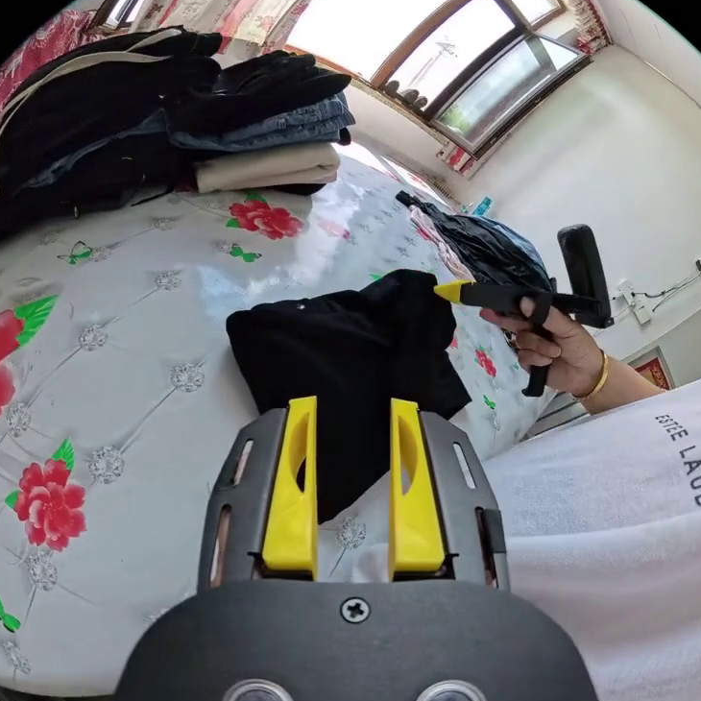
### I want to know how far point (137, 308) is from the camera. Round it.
0.3 meters

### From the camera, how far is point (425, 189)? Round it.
2.1 meters

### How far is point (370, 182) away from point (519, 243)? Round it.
0.8 meters

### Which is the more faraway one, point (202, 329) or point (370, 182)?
point (370, 182)

